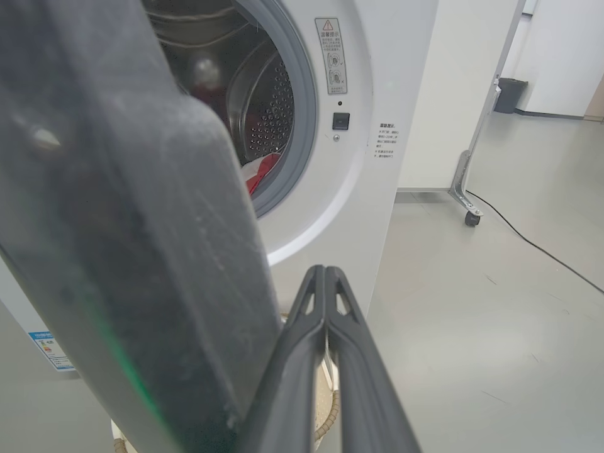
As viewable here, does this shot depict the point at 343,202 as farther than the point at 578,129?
No

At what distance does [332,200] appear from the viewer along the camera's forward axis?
0.425 m

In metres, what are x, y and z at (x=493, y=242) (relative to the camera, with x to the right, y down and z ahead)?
(0.632, 0.052, 0.960)

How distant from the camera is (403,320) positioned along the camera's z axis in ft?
2.173

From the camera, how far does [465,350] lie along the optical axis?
0.607 metres

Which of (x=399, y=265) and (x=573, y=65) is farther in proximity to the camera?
(x=573, y=65)

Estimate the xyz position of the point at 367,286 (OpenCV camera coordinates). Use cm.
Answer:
(11.7, 10.5, 52.6)

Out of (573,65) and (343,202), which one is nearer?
(343,202)

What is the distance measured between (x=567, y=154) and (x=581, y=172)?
1.173ft

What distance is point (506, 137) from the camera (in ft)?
6.812

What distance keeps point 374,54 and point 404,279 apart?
585 mm

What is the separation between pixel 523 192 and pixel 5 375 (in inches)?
68.59

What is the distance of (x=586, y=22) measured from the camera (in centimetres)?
245.0

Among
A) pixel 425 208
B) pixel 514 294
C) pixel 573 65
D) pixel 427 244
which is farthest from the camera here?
pixel 573 65

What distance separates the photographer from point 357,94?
1.141ft

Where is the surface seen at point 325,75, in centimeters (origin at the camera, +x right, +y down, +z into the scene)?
(2.7, -16.4, 33.6)

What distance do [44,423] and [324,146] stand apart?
565mm

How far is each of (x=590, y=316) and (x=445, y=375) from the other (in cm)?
50.6

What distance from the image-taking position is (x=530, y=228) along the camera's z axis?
41.49 inches

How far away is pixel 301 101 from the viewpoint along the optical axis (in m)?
0.352

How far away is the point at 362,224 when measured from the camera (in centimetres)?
44.8

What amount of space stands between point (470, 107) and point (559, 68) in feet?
8.736

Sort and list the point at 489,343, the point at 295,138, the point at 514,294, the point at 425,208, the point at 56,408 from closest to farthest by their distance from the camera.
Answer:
the point at 295,138 → the point at 56,408 → the point at 489,343 → the point at 514,294 → the point at 425,208
